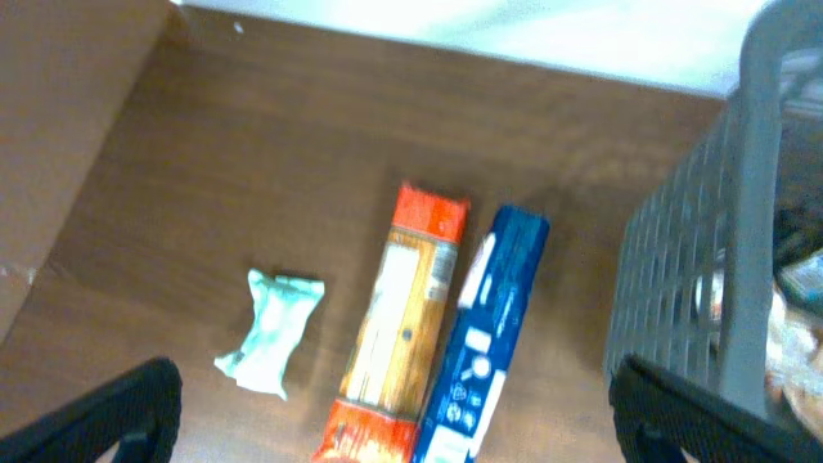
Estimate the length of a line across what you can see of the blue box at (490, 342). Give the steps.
Physical size ≈ 5.8 cm
Opposite edges: (452, 331), (513, 349)
Size in pixels = √((513 − 452)² + (349 − 331)²) = 64 px
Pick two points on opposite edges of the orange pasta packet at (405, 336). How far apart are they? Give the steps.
Physical size ≈ 7.8 cm
Opposite edges: (362, 322), (434, 345)
Size in pixels = √((434 − 362)² + (345 − 322)²) = 76 px
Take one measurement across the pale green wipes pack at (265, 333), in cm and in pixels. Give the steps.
Physical size ≈ 11.9 cm
Opposite edges: (247, 387), (286, 277)
Size in pixels = √((286 − 247)² + (387 − 277)²) = 117 px
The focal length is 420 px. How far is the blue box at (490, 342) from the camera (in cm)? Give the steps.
Depth = focal length × physical size ÷ size in pixels = 420 × 5.8 ÷ 64 = 38.1 cm
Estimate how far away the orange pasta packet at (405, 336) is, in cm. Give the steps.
Depth = focal length × physical size ÷ size in pixels = 420 × 7.8 ÷ 76 = 43.1 cm
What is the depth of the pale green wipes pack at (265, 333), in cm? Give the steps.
Depth = focal length × physical size ÷ size in pixels = 420 × 11.9 ÷ 117 = 42.7 cm
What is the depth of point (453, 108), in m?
0.54
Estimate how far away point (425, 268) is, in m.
0.44
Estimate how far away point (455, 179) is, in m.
0.51
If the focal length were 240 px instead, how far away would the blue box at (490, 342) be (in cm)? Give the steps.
Depth = focal length × physical size ÷ size in pixels = 240 × 5.8 ÷ 64 = 21.8 cm
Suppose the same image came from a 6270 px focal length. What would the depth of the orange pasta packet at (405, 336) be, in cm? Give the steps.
Depth = focal length × physical size ÷ size in pixels = 6270 × 7.8 ÷ 76 = 643.5 cm
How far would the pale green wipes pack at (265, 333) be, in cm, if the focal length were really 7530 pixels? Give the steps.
Depth = focal length × physical size ÷ size in pixels = 7530 × 11.9 ÷ 117 = 765.9 cm
